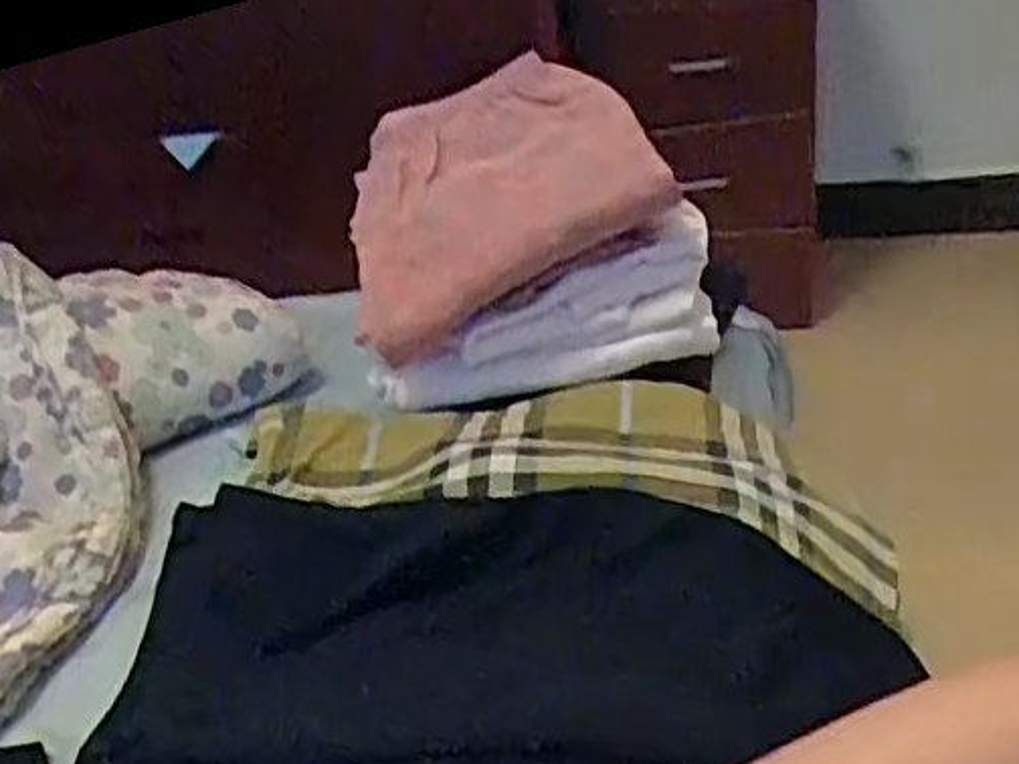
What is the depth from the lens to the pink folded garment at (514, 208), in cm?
88.9
